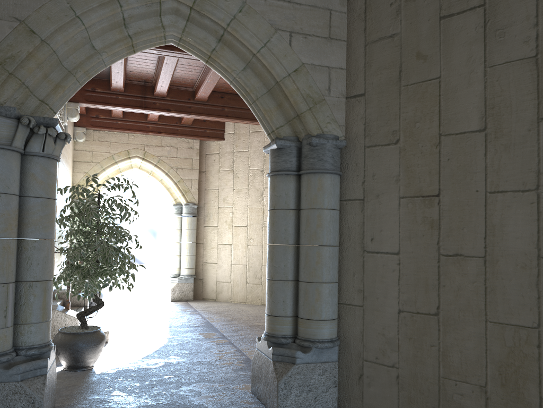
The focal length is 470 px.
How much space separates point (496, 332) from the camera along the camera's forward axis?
243cm

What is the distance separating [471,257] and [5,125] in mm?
2557

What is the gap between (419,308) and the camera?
2.72 metres

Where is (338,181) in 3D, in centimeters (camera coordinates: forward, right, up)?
(303, 43, 29)

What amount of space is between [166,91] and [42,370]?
4828 millimetres

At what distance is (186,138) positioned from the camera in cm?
851

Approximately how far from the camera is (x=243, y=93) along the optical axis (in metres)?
3.07

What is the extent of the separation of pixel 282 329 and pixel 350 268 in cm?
59

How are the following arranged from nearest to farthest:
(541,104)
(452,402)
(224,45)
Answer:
(541,104) → (452,402) → (224,45)

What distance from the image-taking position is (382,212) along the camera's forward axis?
2916 mm

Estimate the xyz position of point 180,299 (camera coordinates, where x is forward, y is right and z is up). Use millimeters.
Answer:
(8391, -1634, -1309)

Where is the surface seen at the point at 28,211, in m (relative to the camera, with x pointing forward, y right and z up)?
(2.58, -1.33, 0.08)

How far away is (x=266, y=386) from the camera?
3.03m

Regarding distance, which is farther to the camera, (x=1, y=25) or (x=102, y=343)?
(x=102, y=343)

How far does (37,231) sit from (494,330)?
2510 mm

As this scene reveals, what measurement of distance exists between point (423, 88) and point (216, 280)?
6372mm

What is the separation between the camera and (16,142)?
2.48 metres

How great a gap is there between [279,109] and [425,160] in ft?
3.22

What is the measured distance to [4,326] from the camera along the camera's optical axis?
2.43 m

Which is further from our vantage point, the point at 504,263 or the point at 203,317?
the point at 203,317

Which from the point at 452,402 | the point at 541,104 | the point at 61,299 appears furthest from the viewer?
the point at 61,299

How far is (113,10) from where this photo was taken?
2.63m

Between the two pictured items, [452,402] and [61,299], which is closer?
[452,402]
